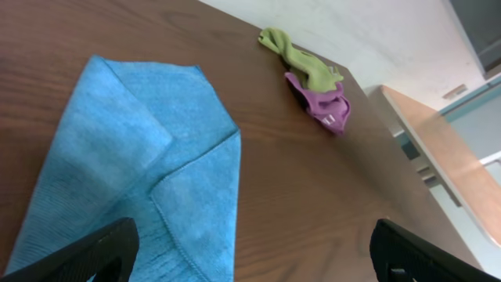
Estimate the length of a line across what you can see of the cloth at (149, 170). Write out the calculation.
Real span ~ 19.2 cm
Edges: (43, 163), (238, 177)
Span in pixels = sqrt((238 - 43)**2 + (177 - 163)**2) = 196 px
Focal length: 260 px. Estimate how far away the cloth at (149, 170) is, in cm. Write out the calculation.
Distance = focal length * real span / span in pixels = 260 * 19.2 / 196 = 25.5 cm
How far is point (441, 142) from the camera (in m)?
1.39
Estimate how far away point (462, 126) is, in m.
2.54
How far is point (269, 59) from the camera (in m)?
0.60
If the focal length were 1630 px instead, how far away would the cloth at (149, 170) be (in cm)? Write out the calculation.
Distance = focal length * real span / span in pixels = 1630 * 19.2 / 196 = 159.7 cm
